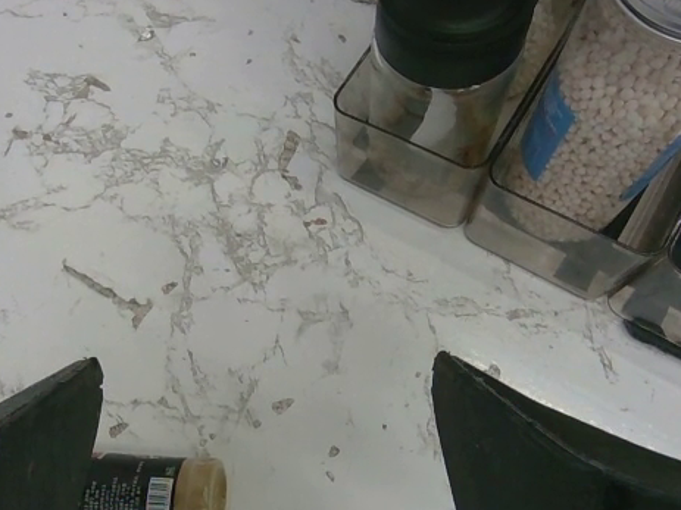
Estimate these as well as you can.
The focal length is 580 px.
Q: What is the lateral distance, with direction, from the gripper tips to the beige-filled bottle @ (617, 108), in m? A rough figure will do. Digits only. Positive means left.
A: -0.13
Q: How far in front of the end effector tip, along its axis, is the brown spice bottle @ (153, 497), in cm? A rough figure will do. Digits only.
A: 1
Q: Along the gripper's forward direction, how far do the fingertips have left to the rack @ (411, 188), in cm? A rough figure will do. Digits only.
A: 15
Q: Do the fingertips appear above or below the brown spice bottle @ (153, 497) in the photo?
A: above
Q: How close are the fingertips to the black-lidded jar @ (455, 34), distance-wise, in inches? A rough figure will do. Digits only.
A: 6
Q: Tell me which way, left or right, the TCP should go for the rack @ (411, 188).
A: right
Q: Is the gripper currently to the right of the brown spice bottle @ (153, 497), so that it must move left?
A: yes
